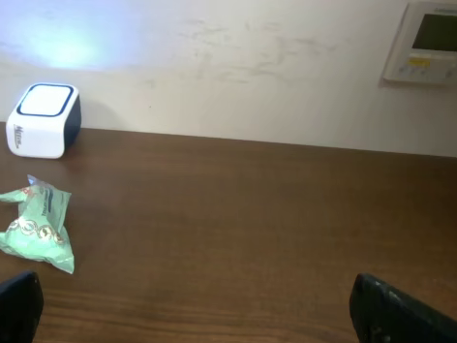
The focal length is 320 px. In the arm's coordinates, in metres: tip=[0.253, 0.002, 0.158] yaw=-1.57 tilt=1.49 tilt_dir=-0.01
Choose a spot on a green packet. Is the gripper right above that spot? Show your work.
Green packet: at (33, 240)
Where the gripper would land: below the image
Error right in the image ≈ -0.145 m
Error up in the image ≈ 0.160 m
Image right, in the arm's axes = (cos(yaw), sin(yaw)) = (cos(-1.57), sin(-1.57)) = (0.001, -1.000)
Image up, in the arm's axes = (-sin(yaw), cos(yaw)) = (1.000, 0.001)
Move = error right · image right + error up · image up = -0.145 · (0.001, -1.000) + 0.160 · (1.000, 0.001) = (0.160, 0.145) m
Goal = tip + move = (0.253, 0.002) + (0.160, 0.145) = (0.413, 0.147) m
Length of the move = √(0.160² + 0.145²) = 0.216 m
Lined up (within 0.02 m)? 0.216 ≥ 0.02, so no
